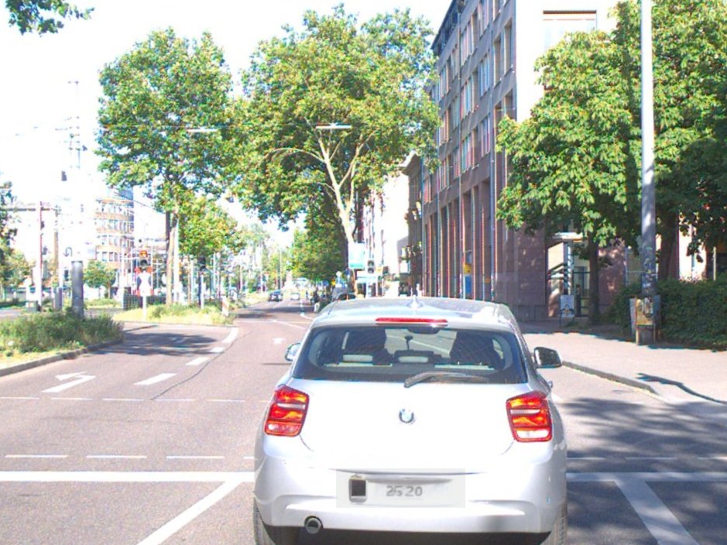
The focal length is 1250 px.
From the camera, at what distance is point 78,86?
3866cm

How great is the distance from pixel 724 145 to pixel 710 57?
7.86 feet

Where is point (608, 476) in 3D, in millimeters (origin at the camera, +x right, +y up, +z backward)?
(2016, -1600, -10170)

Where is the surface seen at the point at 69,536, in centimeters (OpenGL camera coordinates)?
(-175, -150, -755)

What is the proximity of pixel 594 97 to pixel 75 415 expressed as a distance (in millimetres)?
23869

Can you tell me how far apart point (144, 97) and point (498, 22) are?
60.8ft

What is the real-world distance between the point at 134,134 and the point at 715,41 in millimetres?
31538

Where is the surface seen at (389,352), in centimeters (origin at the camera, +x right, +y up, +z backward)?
(18, -54, -883)

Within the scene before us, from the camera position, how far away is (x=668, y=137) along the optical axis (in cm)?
3562

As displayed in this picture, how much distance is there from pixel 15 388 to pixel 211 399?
3.49 metres

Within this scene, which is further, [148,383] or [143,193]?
[143,193]

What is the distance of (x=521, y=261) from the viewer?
57774mm

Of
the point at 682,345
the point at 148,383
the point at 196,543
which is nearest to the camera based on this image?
the point at 196,543

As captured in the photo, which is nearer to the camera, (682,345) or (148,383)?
(148,383)

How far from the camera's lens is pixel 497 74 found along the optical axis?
65.4 metres

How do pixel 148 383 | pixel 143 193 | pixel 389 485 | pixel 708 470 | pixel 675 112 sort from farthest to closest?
pixel 143 193
pixel 675 112
pixel 148 383
pixel 708 470
pixel 389 485

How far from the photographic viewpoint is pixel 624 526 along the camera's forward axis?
313 inches

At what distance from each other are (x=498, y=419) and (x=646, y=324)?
1092 inches

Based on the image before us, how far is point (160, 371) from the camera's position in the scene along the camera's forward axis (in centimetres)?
2330

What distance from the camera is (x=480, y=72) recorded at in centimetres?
7128

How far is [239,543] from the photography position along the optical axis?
284 inches

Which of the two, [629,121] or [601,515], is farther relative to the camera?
[629,121]

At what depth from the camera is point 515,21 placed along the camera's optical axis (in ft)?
192
